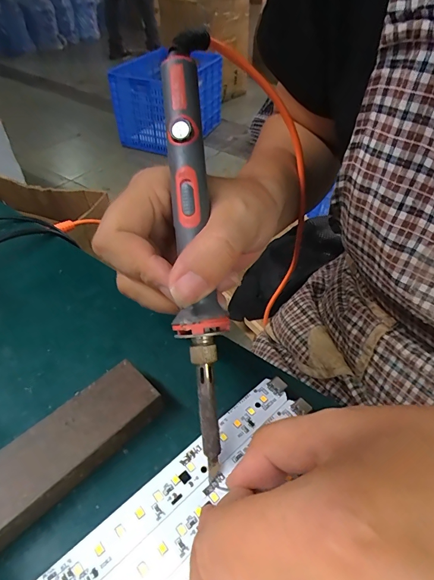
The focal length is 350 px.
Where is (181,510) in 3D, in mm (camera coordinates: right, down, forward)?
(-16, 99, 160)

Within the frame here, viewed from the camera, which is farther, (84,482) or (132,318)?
(132,318)

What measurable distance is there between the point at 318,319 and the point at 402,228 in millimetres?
160

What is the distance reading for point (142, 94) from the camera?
2.151m

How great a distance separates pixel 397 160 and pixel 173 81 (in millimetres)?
130

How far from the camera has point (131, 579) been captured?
143 millimetres

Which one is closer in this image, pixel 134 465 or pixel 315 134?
pixel 134 465

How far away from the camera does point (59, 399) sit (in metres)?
0.205

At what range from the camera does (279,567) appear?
0.092 metres

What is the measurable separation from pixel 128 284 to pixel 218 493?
10.7cm

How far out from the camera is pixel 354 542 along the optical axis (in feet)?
0.272

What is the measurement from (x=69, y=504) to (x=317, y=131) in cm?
32.2

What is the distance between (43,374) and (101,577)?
4.50 inches

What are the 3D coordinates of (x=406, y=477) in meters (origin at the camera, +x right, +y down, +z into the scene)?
(0.050, 0.050, 0.094)

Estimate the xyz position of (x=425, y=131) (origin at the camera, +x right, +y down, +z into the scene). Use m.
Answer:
(0.111, -0.084, 0.188)

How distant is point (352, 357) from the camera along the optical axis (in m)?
0.303

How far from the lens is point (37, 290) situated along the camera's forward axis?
0.853 feet

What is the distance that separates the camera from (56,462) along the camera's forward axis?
0.164 m

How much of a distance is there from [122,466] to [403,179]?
0.220m

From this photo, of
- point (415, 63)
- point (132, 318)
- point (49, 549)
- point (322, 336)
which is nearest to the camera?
point (49, 549)

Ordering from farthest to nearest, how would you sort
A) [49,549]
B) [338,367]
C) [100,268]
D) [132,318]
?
1. [338,367]
2. [100,268]
3. [132,318]
4. [49,549]

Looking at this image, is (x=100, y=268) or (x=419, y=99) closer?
(x=419, y=99)

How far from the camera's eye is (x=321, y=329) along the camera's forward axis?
34.3 centimetres
